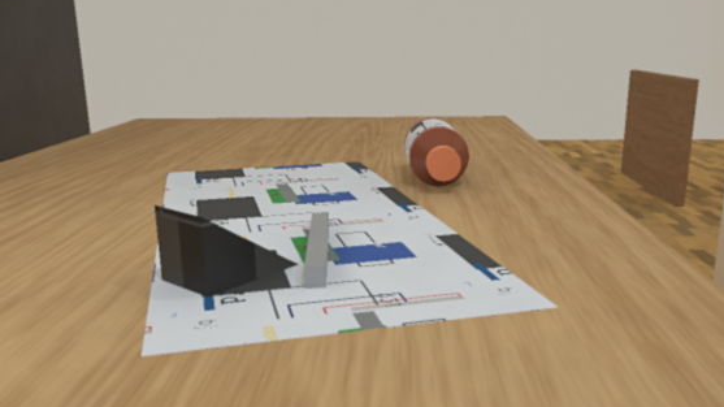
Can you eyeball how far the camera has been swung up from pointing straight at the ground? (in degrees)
76 deg
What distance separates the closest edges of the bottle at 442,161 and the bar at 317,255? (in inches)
5 inches
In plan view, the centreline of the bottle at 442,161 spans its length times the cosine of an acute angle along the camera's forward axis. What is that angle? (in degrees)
0 deg
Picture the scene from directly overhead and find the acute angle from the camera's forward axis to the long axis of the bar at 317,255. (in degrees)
2 deg
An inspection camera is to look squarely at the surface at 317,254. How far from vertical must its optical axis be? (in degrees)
0 deg
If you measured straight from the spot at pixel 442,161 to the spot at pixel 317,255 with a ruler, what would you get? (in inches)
9 inches
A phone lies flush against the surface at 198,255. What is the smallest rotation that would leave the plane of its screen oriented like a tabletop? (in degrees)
90 deg
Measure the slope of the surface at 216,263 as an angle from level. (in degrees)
90 deg
